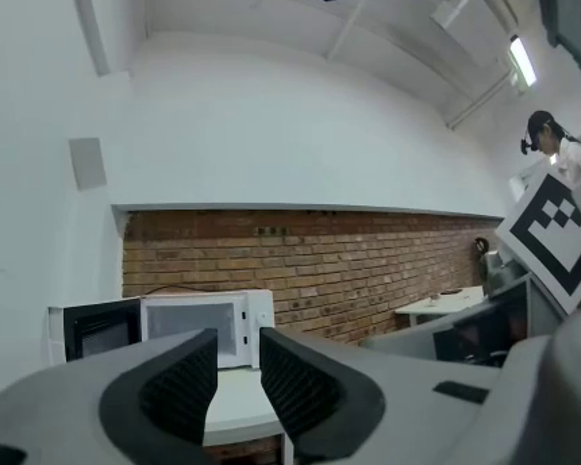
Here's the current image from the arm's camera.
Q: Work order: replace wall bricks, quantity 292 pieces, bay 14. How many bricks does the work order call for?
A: 292 pieces
Q: Can you measure the point at (306, 273) to the spot near (197, 322)? Tell me briefly.
A: ~28.3 inches
Q: Please report how much more distance separates the camera from the point at (195, 254) than from the spot near (197, 322). Tell me briefly.
A: About 15.2 inches further away.
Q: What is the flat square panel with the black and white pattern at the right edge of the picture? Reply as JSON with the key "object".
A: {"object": "fiducial marker board"}
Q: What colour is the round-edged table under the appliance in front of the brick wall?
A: The table is white.
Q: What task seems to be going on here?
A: The gripper seems to be approaching a white microwave with its door open, perhaps to put something in it or close it.
